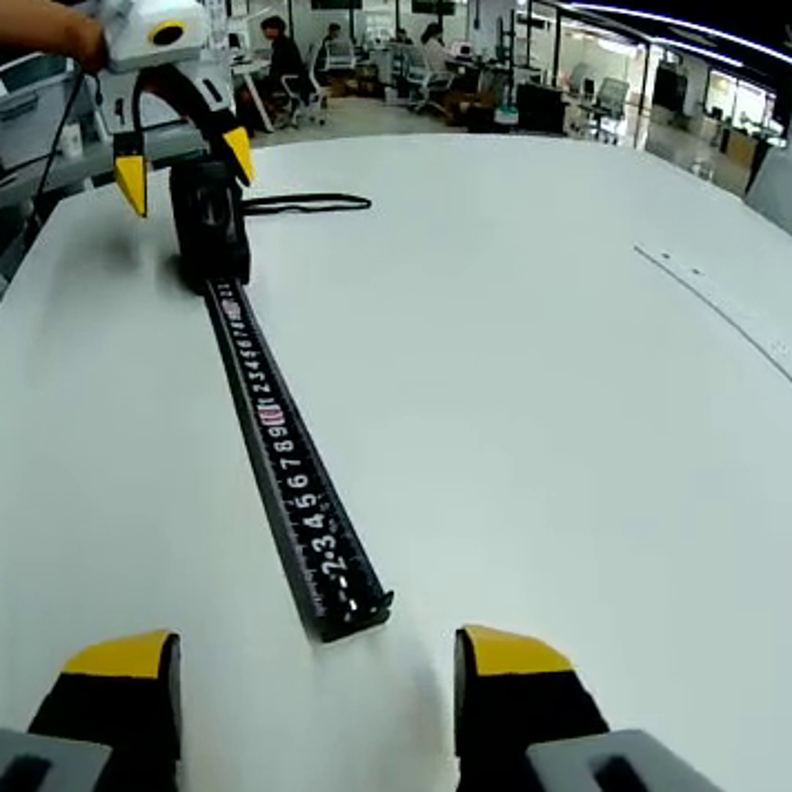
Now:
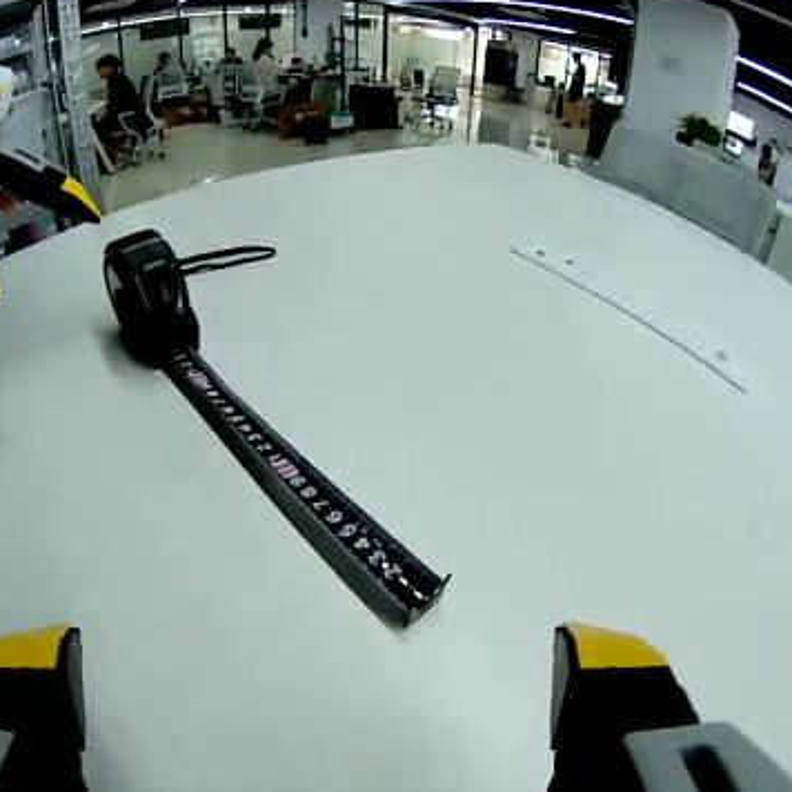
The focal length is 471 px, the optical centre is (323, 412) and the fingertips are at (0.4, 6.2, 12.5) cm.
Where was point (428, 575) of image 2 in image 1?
[371, 585]
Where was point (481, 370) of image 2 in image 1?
[557, 360]
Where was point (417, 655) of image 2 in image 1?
[330, 673]
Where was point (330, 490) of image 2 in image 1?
[308, 449]
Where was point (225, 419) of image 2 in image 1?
[236, 352]
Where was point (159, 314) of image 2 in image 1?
[209, 238]
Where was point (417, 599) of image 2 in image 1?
[348, 609]
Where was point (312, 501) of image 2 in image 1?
[282, 457]
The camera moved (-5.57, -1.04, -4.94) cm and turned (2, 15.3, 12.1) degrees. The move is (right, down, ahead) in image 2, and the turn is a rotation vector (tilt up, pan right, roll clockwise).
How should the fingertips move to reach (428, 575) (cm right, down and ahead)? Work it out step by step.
Same point in image 1: (371, 585)
Lens distortion: small
With the camera's turn undone = (371, 585) rotated by (-2, -15.3, -12.1) degrees = (283, 603)
Parallax in x = 283 - 428 = -145 px
Pixels from centre = 283 - 323 = -40 px
Depth = (focal length * move right - pixels from centre * move ahead) / parallax = (471 * (-5.57) - (-40) * (-4.94)) / (-145) = (-2623.47 - 197.6) / (-145) = -2821.07 / (-145) = 19.5 cm
Right of the camera ~ 4.6 cm
Down from the camera ~ 7.2 cm
From the fingertips = (right, down, depth) - fingertips = (4.6, 7.2, 19.5) - (0.4, 6.2, 12.5) = (4.2, 1.0, 7.0) cm
Would the fingertips close on that exact spot? no
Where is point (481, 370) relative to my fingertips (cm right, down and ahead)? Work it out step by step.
Same point in image 1: (557, 360)
Lens distortion: too large to triangulate
Estimated depth ~ 31.9 cm
Right of the camera ~ 11.2 cm
Down from the camera ~ -3.0 cm
From the fingertips = (right, down, depth) - fingertips = (11.2, -3.0, 31.9) - (0.4, 6.2, 12.5) = (10.8, -9.2, 19.4) cm
Would the fingertips close on that exact spot? no
